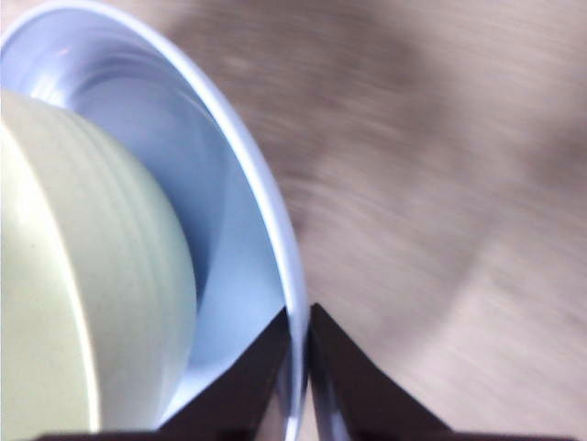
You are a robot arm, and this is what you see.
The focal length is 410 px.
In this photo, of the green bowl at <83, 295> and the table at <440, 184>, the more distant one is the table.
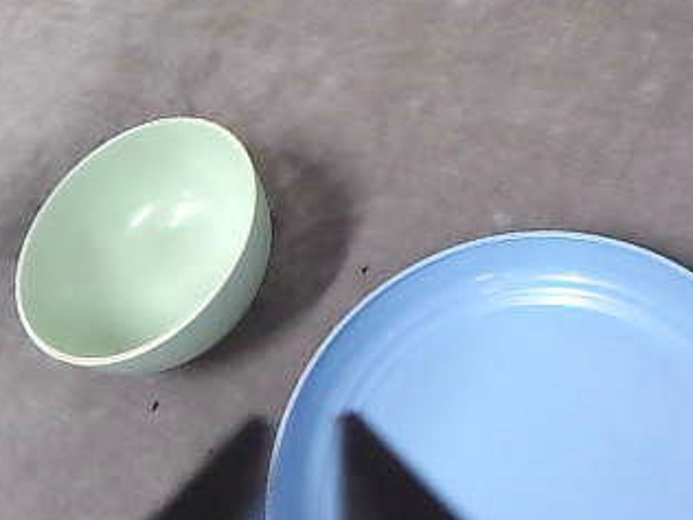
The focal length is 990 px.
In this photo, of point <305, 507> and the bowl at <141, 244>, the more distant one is the bowl at <141, 244>.
